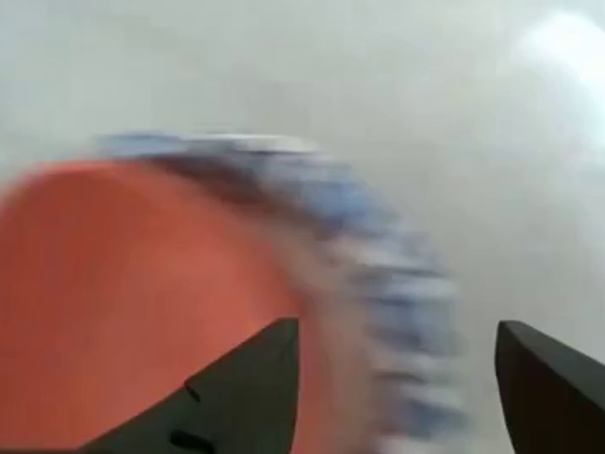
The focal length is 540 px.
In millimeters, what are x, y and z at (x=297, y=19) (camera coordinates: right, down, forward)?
(-2, -102, 269)

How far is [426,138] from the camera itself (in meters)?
0.239

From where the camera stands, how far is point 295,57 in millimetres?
268

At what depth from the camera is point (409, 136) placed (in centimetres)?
24.2

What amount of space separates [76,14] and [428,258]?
24.5cm

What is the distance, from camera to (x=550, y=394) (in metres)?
0.076

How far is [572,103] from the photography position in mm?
213

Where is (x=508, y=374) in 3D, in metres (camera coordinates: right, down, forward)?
(0.036, 0.026, 0.091)

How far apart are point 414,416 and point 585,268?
98 mm

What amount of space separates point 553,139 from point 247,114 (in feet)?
0.479

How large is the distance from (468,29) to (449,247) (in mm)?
95

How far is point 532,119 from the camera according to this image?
0.721 ft

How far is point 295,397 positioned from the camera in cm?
9.6

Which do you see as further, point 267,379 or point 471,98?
point 471,98

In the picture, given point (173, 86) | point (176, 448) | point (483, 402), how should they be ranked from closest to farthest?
point (176, 448) → point (483, 402) → point (173, 86)

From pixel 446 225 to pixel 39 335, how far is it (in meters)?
0.183

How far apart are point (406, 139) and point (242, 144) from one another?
8.6cm

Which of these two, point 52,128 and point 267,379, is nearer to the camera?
point 267,379

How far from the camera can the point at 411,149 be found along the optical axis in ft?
0.791

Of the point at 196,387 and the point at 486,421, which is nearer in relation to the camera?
the point at 196,387

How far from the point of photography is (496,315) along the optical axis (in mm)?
221

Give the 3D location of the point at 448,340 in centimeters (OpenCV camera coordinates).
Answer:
(6.4, 5.0, 22.9)

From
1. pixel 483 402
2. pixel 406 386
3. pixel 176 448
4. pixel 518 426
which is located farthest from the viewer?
pixel 483 402
